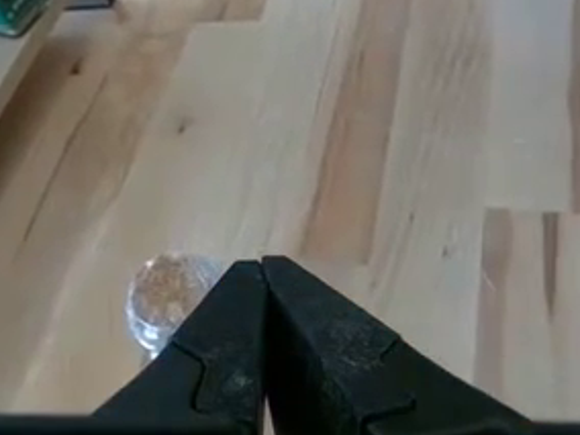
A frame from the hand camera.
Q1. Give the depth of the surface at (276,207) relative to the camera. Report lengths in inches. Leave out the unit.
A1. 12.4

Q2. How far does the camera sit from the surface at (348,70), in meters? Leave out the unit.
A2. 0.357

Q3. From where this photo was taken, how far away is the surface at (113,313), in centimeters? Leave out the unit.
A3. 29.7

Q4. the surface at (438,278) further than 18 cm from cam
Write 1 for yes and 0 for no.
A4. 1

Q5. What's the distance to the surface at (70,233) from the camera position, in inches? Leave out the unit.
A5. 12.9

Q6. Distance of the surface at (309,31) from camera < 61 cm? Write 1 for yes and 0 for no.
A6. 1

